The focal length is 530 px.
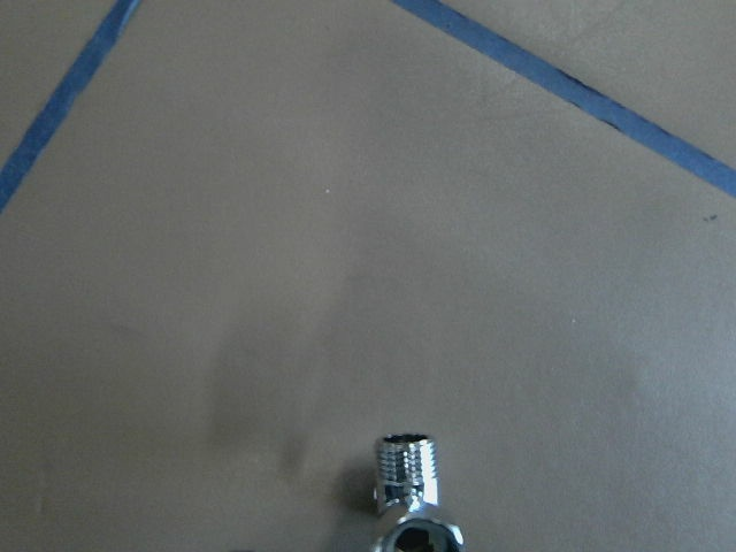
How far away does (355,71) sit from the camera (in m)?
0.214

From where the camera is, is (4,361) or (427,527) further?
(4,361)

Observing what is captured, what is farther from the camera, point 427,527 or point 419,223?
point 419,223

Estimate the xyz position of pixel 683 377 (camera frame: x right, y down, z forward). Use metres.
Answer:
(0.123, 0.041, 0.208)

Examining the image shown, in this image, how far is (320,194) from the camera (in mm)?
210

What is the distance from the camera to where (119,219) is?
0.207 metres

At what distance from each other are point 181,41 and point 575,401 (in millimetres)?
211

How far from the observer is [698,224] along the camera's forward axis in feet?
0.698

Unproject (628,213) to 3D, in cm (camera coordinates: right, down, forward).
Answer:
(10.3, -2.4, 21.2)

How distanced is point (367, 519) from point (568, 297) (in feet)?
0.378

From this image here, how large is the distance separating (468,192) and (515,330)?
0.188 feet

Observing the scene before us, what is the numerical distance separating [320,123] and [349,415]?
0.378 feet

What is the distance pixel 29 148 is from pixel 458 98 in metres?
0.171

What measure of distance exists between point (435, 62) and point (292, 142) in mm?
66

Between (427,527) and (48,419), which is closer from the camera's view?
(427,527)

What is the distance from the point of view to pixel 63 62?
0.211 metres

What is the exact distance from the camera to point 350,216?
0.209m

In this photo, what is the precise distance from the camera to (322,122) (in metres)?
0.212

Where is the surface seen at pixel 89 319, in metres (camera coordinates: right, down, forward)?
(-0.107, 0.017, 0.204)

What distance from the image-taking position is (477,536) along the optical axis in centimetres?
20.2

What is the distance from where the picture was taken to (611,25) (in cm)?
21.8
